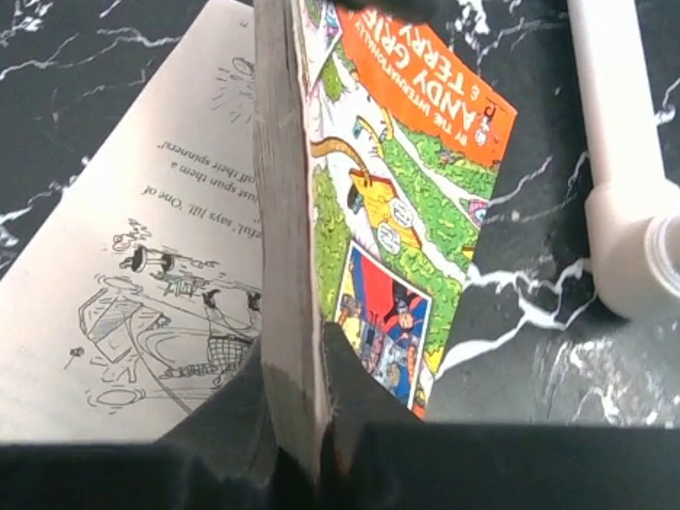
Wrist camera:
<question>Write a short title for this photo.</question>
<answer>Gripper holding an open comic-style book</answer>
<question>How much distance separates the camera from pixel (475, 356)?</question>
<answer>241 millimeters</answer>
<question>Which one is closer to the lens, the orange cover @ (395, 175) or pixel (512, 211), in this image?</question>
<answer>the orange cover @ (395, 175)</answer>
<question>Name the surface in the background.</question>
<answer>Black marble-patterned surface with white veins</answer>
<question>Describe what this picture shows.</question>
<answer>A dark gripper holds a partly open illustrated book by its spine, with a colourful cover on one side and a black-and-white drawn page on the other, near a white pipe-like object.</answer>
